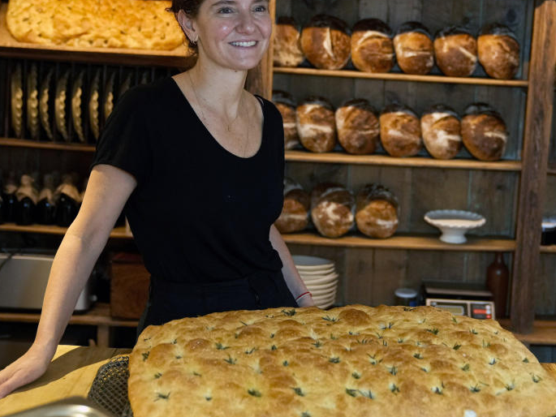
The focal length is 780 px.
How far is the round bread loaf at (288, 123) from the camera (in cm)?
338.5
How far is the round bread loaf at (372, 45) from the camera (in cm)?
335.4
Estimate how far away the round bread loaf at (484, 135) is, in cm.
339.8
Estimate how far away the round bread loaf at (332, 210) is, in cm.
341.0
